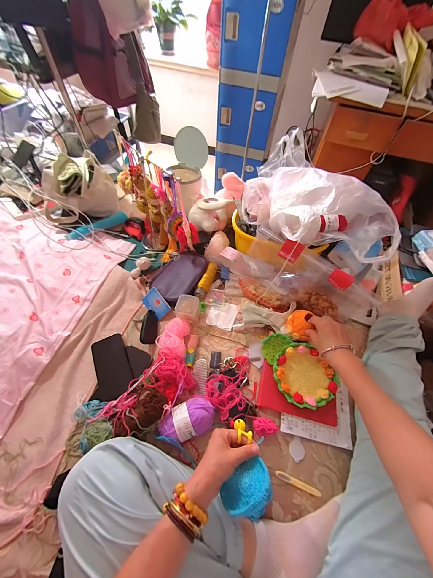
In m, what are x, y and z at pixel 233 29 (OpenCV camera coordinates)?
(0.084, -1.249, 1.089)

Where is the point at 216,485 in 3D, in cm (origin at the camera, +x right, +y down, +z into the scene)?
(0.1, 29.8, 33.4)

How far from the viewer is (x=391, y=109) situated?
3.176 ft

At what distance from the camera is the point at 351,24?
1.204 meters

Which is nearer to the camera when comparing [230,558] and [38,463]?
[230,558]

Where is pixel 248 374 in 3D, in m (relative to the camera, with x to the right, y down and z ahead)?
(0.080, 0.213, 0.550)

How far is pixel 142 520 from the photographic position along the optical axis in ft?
1.033

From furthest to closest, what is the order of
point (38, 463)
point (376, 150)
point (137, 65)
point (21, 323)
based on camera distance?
point (376, 150) → point (137, 65) → point (21, 323) → point (38, 463)

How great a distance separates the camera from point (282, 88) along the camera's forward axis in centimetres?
155.3

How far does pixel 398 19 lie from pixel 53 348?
181.3 cm

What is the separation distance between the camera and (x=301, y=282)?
653mm

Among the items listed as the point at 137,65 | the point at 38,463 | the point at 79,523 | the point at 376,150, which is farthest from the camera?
the point at 376,150

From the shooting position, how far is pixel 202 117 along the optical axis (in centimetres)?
207.1

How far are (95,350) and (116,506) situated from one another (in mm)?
340

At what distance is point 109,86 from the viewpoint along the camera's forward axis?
0.908 metres

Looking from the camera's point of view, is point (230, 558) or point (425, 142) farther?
point (425, 142)

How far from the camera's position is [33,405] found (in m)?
0.496

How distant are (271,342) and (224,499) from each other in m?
0.320

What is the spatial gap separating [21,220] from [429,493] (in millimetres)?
1185

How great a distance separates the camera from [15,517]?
1.291ft

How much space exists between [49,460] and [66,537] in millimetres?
183

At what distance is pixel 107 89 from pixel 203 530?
1388 millimetres

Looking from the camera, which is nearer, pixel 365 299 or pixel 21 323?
pixel 21 323
